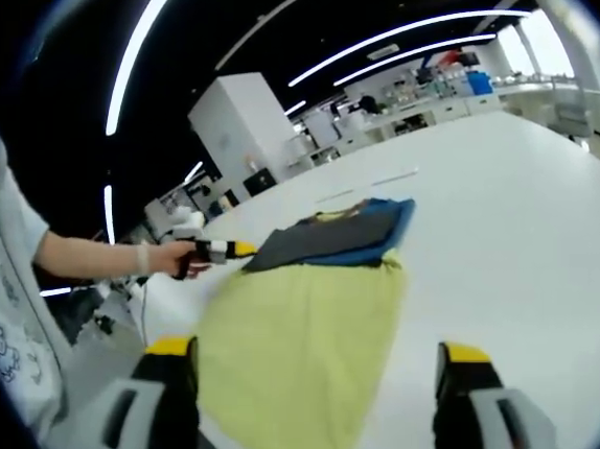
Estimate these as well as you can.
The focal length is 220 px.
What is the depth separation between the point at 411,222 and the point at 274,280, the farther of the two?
Approximately 7.5 cm.

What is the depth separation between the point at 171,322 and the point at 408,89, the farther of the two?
Approximately 394.8 cm.

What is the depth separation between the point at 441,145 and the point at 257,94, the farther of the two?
Approximately 242.0 cm.

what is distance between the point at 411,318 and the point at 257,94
Approximately 355.8 cm.

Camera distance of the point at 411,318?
Estimated at 16.6 cm.

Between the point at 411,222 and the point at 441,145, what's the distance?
Roughly 40.3 cm in a straight line.

